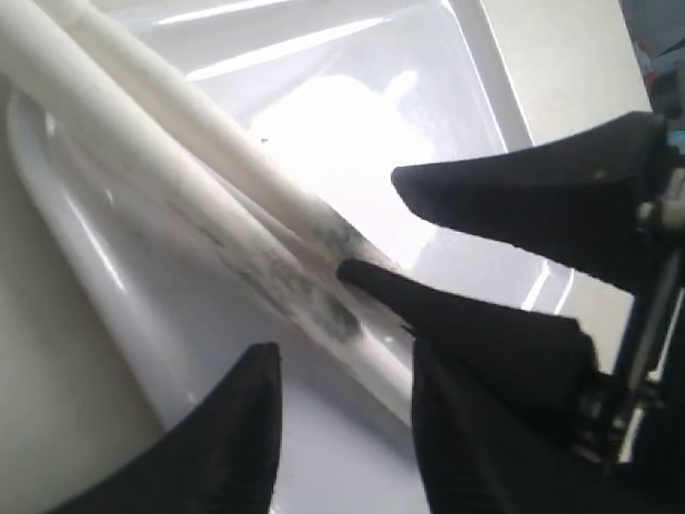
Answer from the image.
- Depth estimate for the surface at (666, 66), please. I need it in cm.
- Roughly 139.0 centimeters.
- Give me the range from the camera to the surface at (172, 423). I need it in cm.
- 13.8 centimeters.
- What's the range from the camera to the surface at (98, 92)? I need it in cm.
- Estimated at 11.7 centimeters.
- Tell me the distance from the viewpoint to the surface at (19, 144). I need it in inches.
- Maybe 4.7 inches.
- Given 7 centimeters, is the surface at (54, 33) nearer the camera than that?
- No.
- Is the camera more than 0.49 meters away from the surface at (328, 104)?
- No.
